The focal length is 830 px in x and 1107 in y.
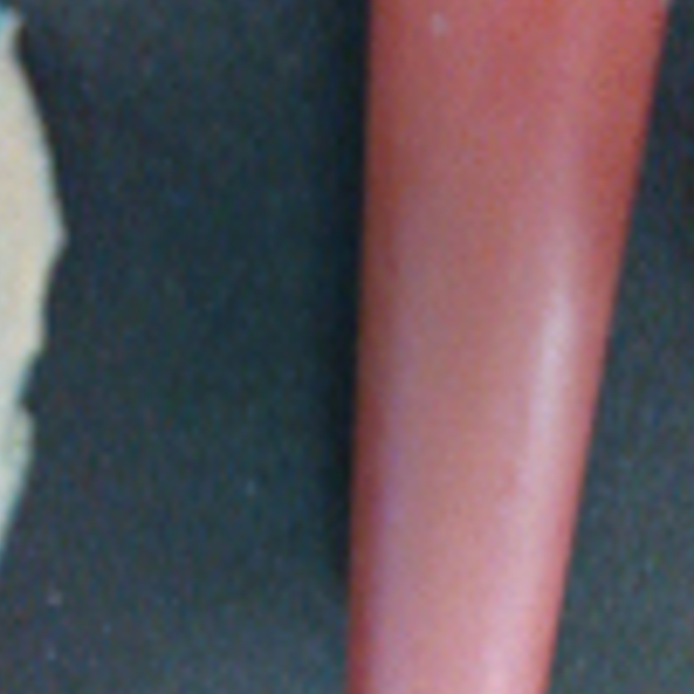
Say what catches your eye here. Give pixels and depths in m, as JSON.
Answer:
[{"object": "sausage", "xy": [477, 298], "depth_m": 0.069}]

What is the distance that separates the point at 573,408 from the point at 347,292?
27 mm

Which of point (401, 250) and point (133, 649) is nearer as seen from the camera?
point (401, 250)

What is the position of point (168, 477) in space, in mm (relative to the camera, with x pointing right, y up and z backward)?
(-22, -12, -103)

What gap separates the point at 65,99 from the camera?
0.270ft

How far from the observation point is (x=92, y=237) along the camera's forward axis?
0.089 meters

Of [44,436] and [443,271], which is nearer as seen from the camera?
[443,271]

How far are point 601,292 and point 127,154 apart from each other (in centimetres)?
4.7

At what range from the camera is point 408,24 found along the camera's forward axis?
0.063 metres

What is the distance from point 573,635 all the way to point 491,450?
0.178 ft

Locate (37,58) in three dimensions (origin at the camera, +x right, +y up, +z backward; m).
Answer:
(-0.030, 0.021, -0.080)

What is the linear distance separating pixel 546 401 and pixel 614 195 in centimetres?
1.5

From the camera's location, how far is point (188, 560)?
10.9 centimetres

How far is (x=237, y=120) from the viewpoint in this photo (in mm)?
84

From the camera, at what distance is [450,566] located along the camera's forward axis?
83 mm

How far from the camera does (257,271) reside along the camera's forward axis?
9.1 cm

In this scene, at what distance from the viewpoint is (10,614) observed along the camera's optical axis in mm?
112
